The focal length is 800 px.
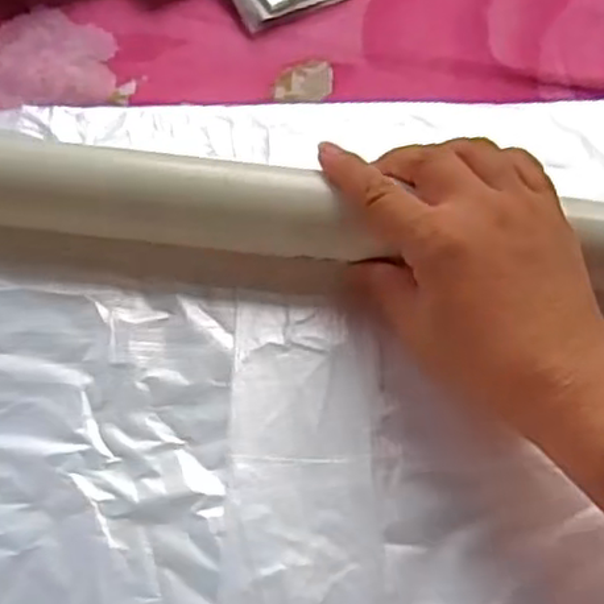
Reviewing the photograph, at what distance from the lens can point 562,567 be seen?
0.319m

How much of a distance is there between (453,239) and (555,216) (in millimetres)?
48

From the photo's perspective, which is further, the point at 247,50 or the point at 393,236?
the point at 247,50

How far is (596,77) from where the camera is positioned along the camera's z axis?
1.414ft

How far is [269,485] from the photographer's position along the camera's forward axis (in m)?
0.327

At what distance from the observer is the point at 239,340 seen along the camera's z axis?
13.91 inches

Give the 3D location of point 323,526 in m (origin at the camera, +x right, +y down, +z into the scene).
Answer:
(0.009, 0.093, 0.322)

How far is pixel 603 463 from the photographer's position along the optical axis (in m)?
0.273

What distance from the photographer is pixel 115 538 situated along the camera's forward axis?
12.41 inches

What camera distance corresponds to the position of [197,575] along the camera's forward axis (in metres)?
0.312

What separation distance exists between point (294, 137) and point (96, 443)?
175 mm

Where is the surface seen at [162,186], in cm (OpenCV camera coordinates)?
(-6.0, -4.9, 35.1)

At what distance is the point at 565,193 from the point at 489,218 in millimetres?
103

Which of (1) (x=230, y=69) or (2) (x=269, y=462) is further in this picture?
(1) (x=230, y=69)

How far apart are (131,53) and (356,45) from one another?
0.116 metres

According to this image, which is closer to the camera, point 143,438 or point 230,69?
point 143,438

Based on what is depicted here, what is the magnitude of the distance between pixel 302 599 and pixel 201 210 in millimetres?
169

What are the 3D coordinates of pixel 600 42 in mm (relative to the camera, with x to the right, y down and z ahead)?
(156, -134, 444)

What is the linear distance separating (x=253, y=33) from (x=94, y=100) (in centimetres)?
9.1

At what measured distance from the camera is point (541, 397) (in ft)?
0.924

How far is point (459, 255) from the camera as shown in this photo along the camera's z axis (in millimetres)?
301
